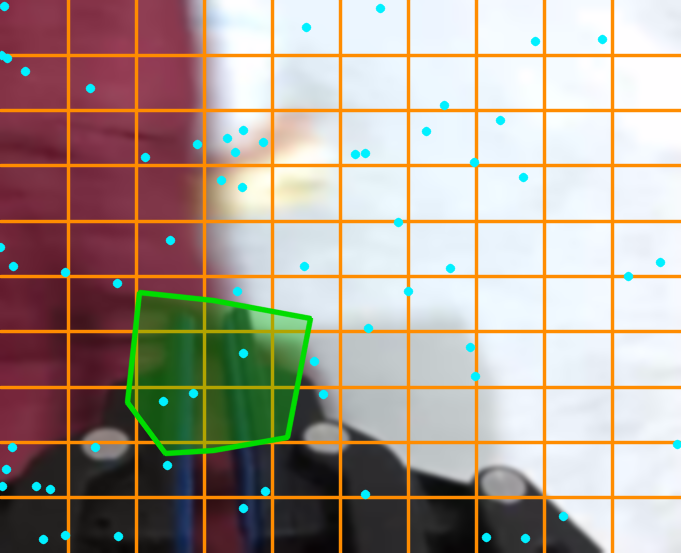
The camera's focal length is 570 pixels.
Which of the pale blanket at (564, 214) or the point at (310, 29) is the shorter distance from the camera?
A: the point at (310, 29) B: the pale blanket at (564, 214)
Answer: B: the pale blanket at (564, 214)
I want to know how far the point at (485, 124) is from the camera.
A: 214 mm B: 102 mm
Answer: A: 214 mm
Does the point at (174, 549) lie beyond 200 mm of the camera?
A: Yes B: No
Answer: B: No
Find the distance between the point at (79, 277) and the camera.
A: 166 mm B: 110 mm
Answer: A: 166 mm
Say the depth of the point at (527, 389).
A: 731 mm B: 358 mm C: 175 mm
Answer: C: 175 mm
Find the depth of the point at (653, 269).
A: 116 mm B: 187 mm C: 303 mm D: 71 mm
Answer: B: 187 mm
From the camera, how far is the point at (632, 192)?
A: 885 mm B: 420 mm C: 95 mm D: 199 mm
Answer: D: 199 mm
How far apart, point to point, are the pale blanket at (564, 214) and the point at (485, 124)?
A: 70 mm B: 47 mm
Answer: B: 47 mm
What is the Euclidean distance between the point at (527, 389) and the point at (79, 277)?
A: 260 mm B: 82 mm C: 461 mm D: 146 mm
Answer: D: 146 mm
